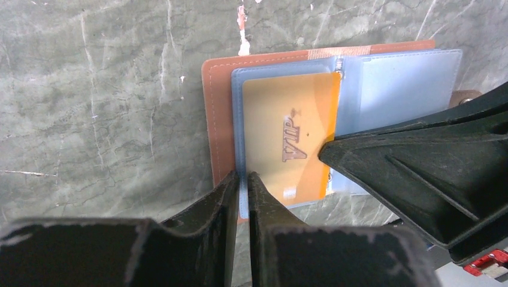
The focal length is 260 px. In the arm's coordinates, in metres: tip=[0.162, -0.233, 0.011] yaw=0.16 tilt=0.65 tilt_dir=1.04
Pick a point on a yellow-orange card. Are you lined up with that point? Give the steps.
Yellow-orange card: pixel (290, 103)
Where the gripper would land if lowered vertically: (237, 169)
Error right in the image ≈ 0.027 m
Error up in the image ≈ 0.040 m
Image right, in the arm's axes = (cos(yaw), sin(yaw)) = (cos(0.16), sin(0.16)) = (0.987, 0.159)
Image up, in the arm's axes = (-sin(yaw), cos(yaw)) = (-0.159, 0.987)
Move = error right · image right + error up · image up = 0.027 · (0.987, 0.159) + 0.040 · (-0.159, 0.987) = (0.020, 0.044) m
New position = tip + move = (0.162, -0.233) + (0.020, 0.044) = (0.182, -0.189) m
Distance to move = √(0.020² + 0.044²) = 0.048 m
Lined up (within 0.02 m)? 0.048 ≥ 0.02, so no
